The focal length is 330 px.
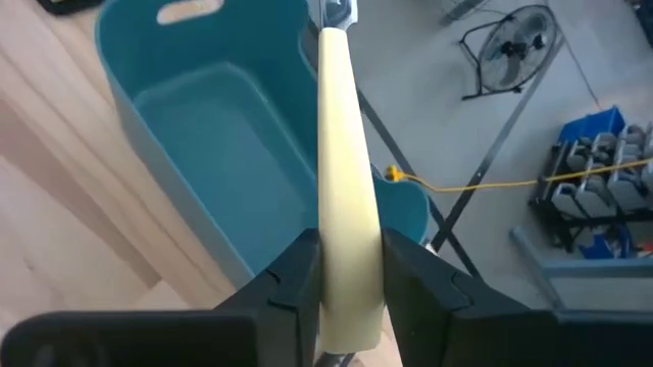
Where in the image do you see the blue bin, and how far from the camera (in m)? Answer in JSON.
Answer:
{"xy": [204, 133], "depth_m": 0.336}

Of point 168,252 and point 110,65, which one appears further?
point 168,252

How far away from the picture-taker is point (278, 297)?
62mm

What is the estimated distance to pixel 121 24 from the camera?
0.722 ft

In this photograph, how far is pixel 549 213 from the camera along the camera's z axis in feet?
8.404

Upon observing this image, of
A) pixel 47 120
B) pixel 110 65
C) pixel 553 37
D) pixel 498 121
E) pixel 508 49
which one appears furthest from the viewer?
pixel 498 121

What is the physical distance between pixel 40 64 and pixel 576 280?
10.796 feet

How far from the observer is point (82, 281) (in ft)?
0.842

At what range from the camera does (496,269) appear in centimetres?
212.3

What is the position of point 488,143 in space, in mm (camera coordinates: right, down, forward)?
(1217, -311, 2433)

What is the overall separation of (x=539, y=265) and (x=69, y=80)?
2.804m

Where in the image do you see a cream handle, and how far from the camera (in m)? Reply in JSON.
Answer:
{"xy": [343, 153], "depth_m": 0.114}

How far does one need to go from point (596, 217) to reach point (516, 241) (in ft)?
1.981

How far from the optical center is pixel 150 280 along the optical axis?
0.282 m

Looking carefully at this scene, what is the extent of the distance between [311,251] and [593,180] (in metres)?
3.041

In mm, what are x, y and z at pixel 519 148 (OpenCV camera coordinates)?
(1614, -304, 2701)

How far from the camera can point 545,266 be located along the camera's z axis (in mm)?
2348

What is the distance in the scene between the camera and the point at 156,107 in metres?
0.316
